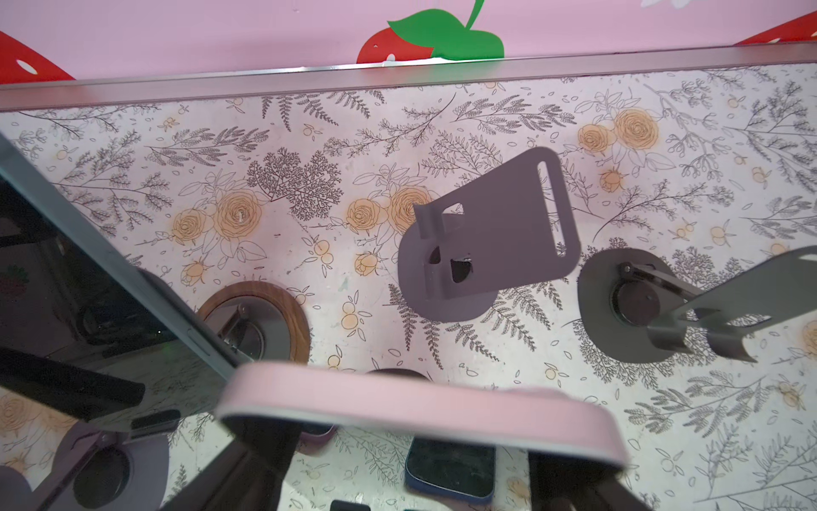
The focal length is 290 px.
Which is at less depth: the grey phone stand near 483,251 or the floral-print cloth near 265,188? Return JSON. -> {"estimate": "grey phone stand"}
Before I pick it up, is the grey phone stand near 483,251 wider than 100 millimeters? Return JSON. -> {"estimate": false}
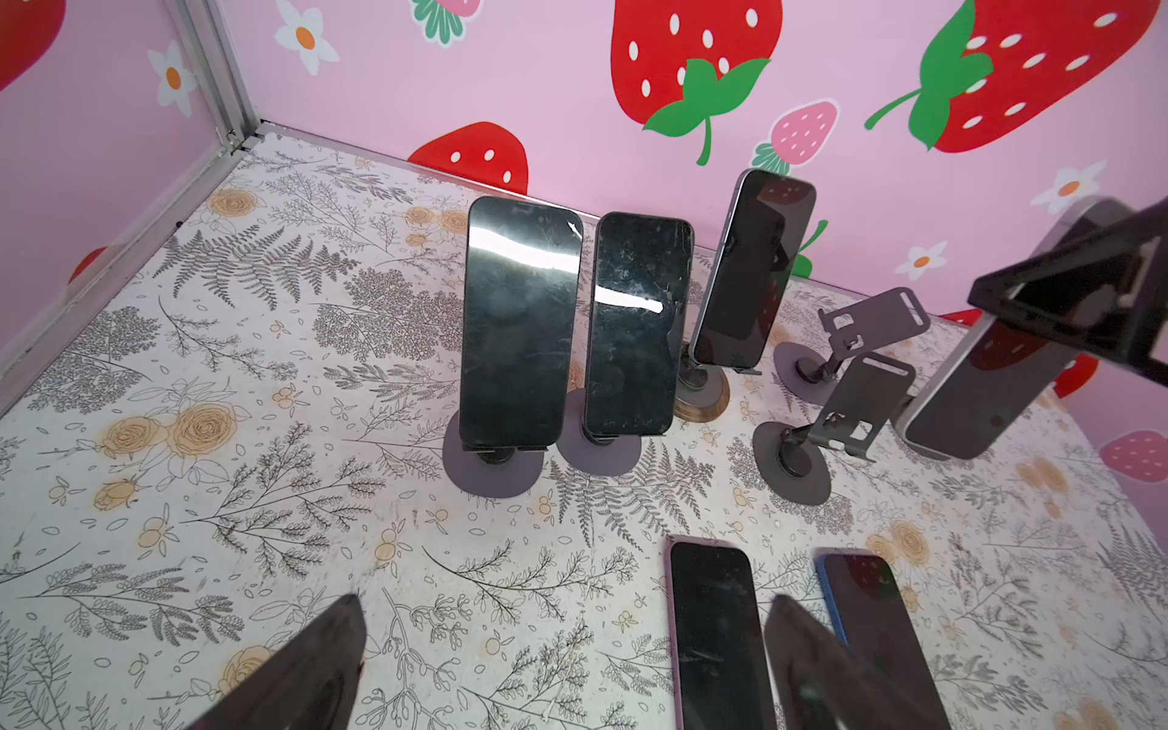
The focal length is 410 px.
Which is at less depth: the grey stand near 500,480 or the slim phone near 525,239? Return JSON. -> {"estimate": "slim phone"}
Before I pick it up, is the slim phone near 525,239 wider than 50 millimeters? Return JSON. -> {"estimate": true}
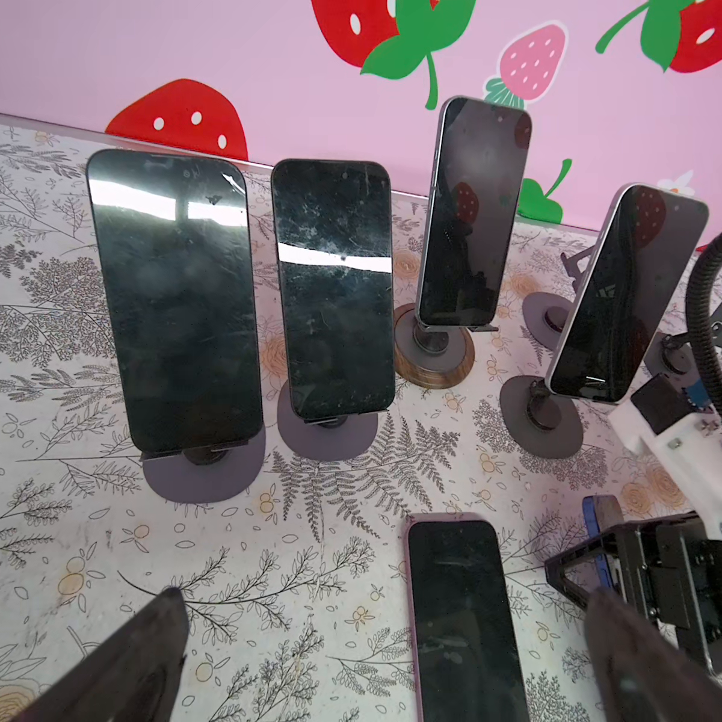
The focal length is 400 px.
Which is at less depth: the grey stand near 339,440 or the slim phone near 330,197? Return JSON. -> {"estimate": "slim phone"}
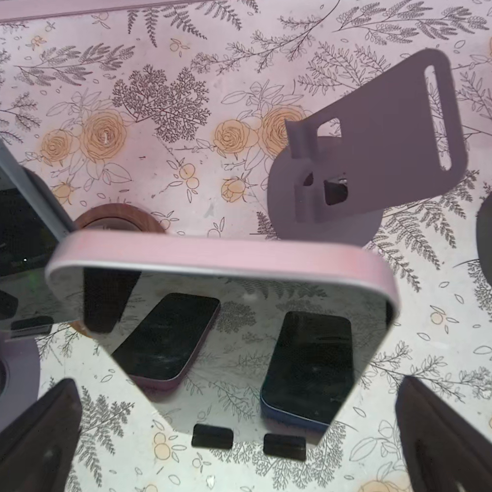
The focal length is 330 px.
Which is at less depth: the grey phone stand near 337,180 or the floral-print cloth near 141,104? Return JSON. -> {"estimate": "grey phone stand"}
